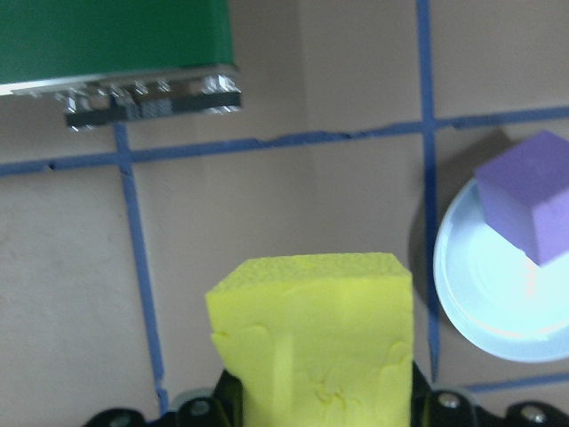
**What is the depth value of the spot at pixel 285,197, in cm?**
Approximately 33.5 centimeters.

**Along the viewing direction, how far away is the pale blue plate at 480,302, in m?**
Approximately 0.348 meters.

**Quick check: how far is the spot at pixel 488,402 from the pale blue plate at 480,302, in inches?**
Approximately 4.1 inches.

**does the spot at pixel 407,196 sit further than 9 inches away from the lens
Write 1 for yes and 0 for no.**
1

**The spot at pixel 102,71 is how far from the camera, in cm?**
Approximately 24.6 centimeters.

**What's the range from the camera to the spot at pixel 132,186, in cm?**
Approximately 33.1 centimeters.

